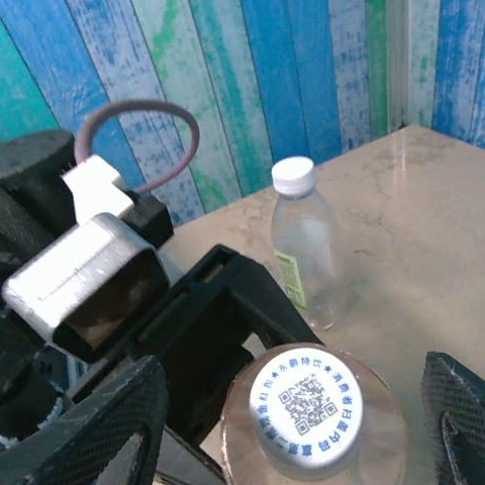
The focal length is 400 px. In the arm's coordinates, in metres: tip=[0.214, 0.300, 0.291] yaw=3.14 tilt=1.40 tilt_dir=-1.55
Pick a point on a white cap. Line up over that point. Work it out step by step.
White cap: pixel (306, 408)
Going straight down, the gripper lands at: (298, 390)
Gap right in the image ≈ 0.002 m
Gap up in the image ≈ -0.004 m
Image right, in the arm's axes = (cos(yaw), sin(yaw)) = (cos(3.14), sin(3.14)) = (-1.000, 0.002)
Image up, in the arm's axes = (-sin(yaw), cos(yaw)) = (-0.002, -1.000)
Move = gap right × image right + gap up × image up = 0.002 × (-1.000, 0.002) + (-0.004) × (-0.002, -1.000) = (-0.002, 0.004) m
New position = tip + move = (0.214, 0.300) + (-0.002, 0.004) = (0.212, 0.304) m
Distance to move = √((-0.002)² + 0.004²) = 0.004 m
Already lined up (within 0.02 m)? 0.004 < 0.02, so yes
